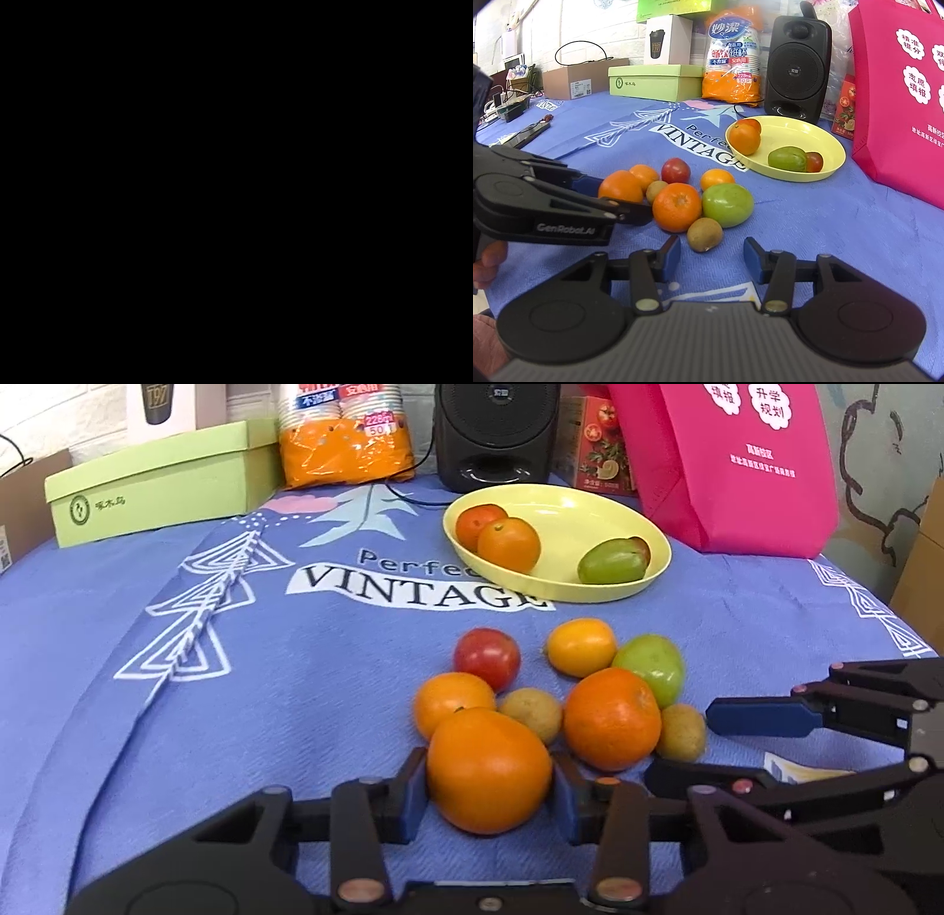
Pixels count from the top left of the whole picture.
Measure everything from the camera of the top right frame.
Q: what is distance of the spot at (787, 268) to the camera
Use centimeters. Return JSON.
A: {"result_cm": 7.9}
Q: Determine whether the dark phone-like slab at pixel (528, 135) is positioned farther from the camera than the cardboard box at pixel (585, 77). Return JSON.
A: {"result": false}
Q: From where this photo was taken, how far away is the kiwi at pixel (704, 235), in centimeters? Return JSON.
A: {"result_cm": 16.6}
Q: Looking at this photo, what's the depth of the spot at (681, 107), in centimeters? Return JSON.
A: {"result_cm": 49.5}
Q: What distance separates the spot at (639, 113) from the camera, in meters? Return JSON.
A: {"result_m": 0.448}
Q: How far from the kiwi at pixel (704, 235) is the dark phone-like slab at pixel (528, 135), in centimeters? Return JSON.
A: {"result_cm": 49.9}
